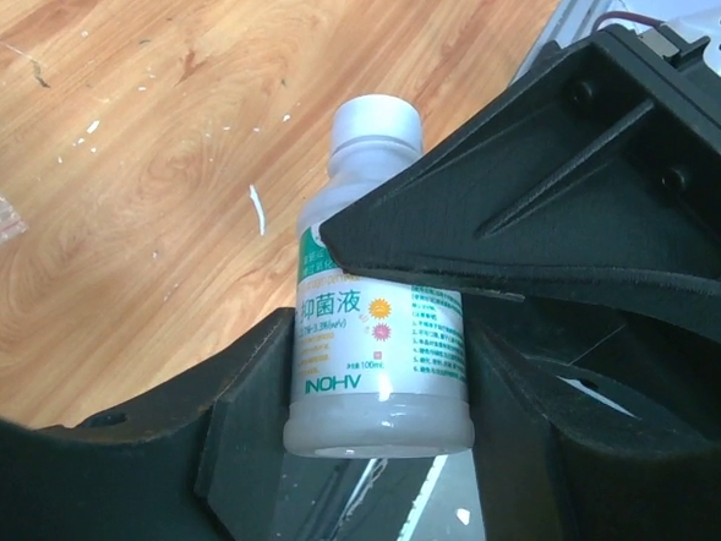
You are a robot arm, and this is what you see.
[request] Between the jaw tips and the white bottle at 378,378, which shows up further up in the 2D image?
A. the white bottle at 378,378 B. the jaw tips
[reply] B
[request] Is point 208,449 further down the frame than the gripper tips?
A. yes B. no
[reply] A
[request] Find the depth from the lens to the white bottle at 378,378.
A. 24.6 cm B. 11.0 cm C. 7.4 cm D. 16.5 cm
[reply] B
